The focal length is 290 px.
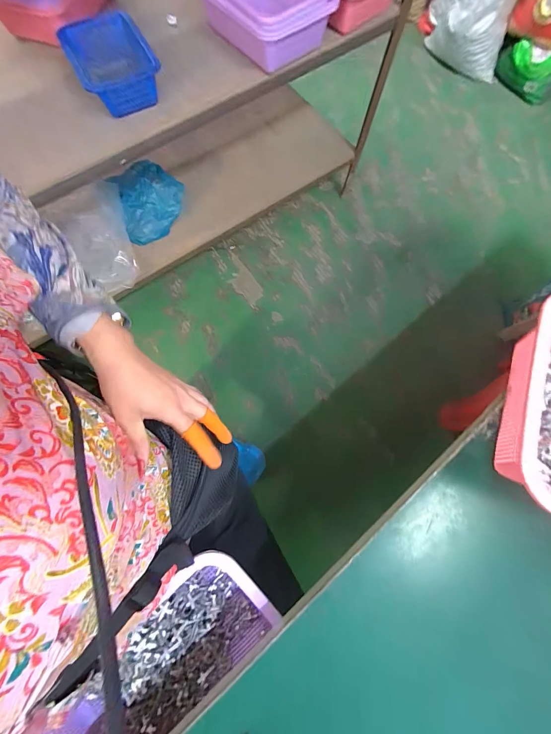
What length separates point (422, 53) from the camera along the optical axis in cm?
153.5

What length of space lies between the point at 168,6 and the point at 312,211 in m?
0.760

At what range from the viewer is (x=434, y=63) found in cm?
151.2

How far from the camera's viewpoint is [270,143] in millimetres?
1085

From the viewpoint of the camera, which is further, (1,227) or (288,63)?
(288,63)

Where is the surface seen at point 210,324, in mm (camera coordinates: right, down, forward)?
(-265, -172, 1157)

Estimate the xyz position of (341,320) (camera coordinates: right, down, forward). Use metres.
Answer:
(0.267, -0.191, 1.159)

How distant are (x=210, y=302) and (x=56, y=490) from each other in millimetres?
1089

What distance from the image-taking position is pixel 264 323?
1.153 metres

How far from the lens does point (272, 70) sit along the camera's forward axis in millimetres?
667

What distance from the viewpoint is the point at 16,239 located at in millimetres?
259

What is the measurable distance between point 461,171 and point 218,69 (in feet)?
4.188

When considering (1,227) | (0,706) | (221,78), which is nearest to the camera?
(0,706)

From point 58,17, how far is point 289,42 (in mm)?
498

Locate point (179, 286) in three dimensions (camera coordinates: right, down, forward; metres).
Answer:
(-0.401, -0.334, 1.190)

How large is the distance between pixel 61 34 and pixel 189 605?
1.056 metres

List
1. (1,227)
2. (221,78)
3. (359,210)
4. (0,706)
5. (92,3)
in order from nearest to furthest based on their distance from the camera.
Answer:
1. (0,706)
2. (1,227)
3. (221,78)
4. (92,3)
5. (359,210)

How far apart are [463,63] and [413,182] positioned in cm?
79.8

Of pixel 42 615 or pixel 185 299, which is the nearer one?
pixel 42 615

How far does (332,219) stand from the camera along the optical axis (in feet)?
4.226

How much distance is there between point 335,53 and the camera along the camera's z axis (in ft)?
2.368

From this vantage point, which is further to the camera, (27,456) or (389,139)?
(389,139)

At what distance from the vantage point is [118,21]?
22.74 inches
